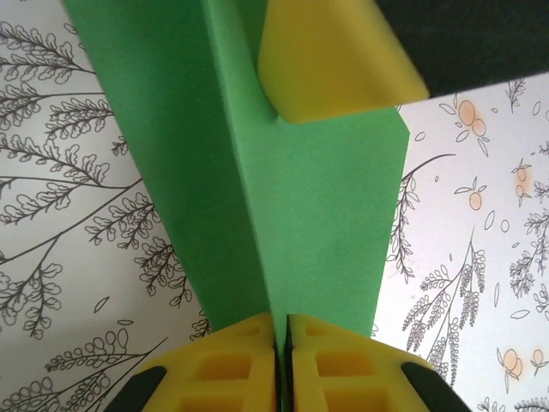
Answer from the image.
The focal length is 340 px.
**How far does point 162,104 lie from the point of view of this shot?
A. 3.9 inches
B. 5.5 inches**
A.

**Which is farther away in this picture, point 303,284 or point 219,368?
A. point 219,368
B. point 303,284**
B.

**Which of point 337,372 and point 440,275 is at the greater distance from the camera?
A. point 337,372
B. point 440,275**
B.

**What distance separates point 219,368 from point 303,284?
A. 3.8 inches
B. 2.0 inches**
B.

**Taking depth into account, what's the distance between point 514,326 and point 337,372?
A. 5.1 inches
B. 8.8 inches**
A.

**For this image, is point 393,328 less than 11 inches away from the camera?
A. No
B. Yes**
B.

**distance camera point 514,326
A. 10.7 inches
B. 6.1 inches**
B.

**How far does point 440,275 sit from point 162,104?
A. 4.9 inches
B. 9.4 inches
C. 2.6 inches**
A.

